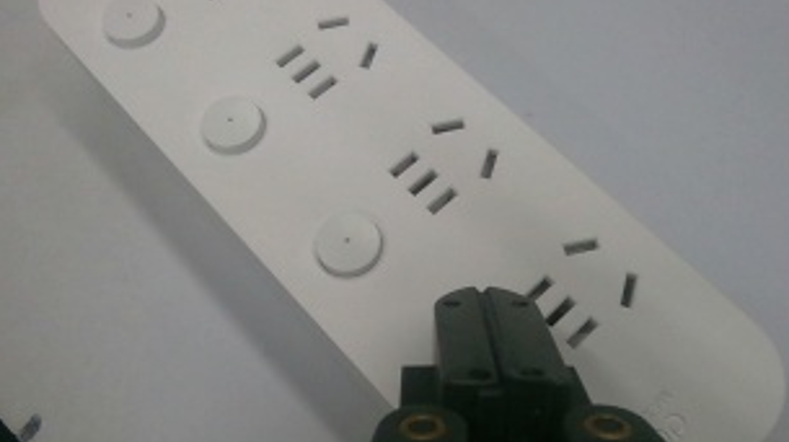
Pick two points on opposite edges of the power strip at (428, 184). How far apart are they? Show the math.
Actual size ≈ 6.7 cm
Opposite edges: (311, 320), (500, 103)
Size in pixels = √((500 - 311)² + (320 - 103)²) = 288 px
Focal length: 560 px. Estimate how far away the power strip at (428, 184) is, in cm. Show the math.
Distance = focal length × actual size / size in pixels = 560 × 6.7 / 288 = 13.0 cm
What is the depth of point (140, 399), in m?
0.145
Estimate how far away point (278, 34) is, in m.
0.140
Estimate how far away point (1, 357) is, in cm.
14.8
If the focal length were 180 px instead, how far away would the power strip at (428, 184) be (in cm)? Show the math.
Distance = focal length × actual size / size in pixels = 180 × 6.7 / 288 = 4.2 cm
